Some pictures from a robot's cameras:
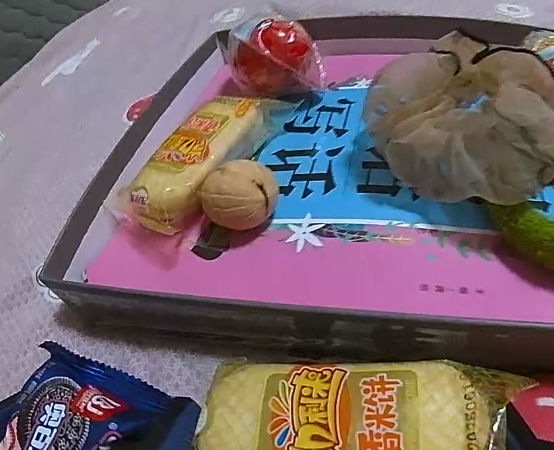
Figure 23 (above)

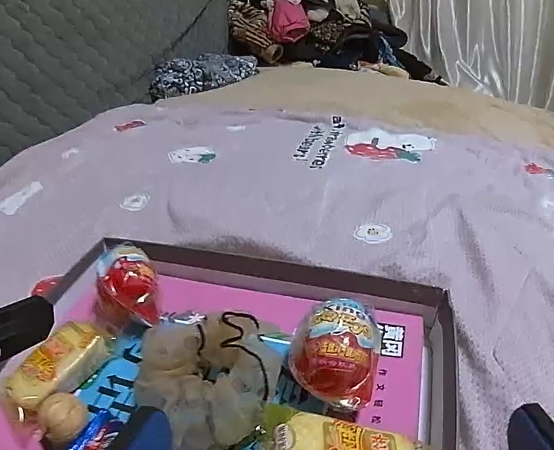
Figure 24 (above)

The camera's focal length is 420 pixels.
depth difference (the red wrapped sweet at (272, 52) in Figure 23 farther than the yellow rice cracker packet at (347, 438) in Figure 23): 0.13 metres
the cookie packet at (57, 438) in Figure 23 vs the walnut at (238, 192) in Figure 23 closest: the cookie packet
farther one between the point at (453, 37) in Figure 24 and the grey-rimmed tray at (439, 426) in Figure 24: the point at (453, 37) in Figure 24
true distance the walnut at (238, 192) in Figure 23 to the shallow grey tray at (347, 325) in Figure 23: 0.07 metres
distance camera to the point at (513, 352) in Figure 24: 0.26 metres
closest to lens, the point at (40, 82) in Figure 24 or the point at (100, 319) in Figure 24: the point at (100, 319) in Figure 24
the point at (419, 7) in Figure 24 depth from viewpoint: 2.00 metres
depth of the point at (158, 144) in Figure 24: 0.64 metres
